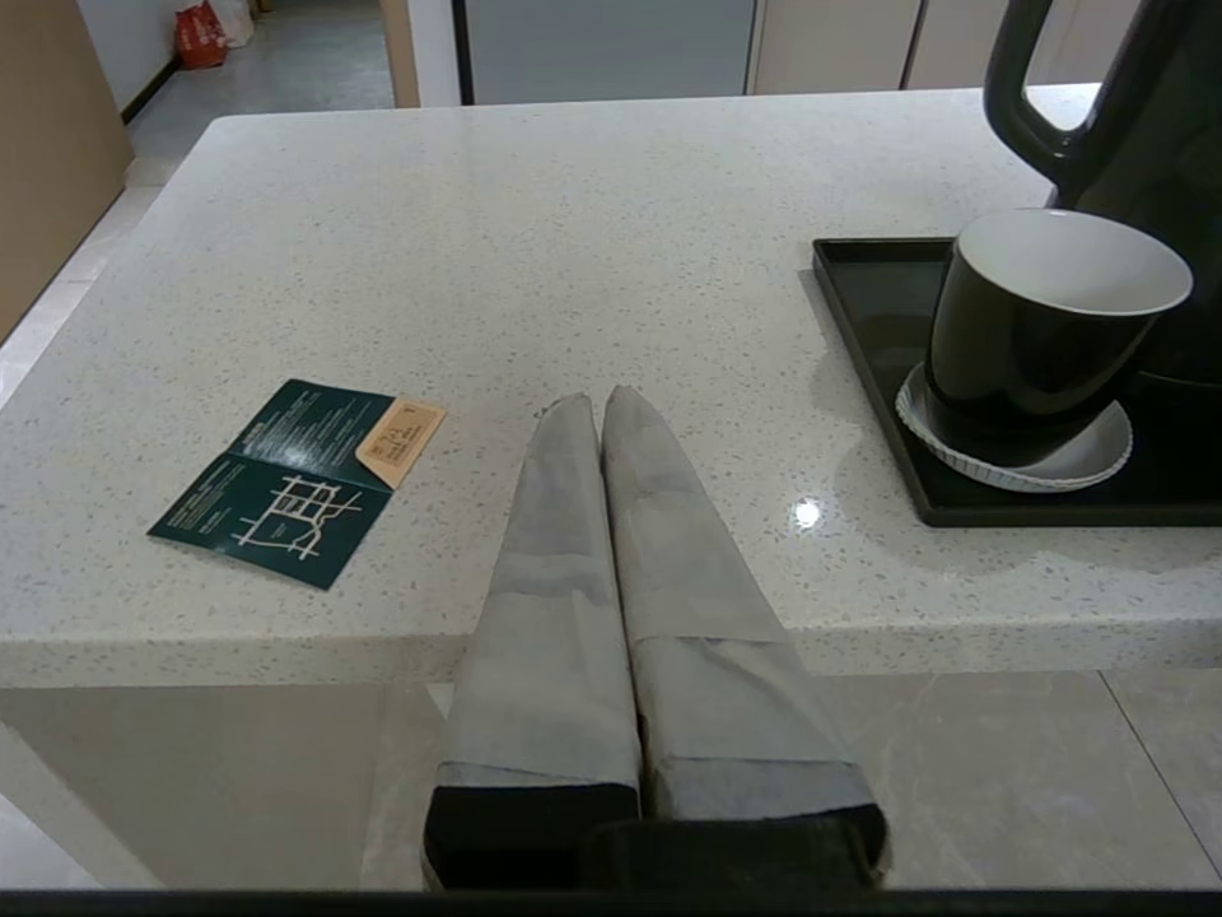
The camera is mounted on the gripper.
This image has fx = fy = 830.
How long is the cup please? It measures roughly 12.0 cm.
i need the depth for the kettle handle 42.2 cm, roughly.
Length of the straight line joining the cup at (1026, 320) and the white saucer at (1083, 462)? Roughly 9.8 cm in a straight line.
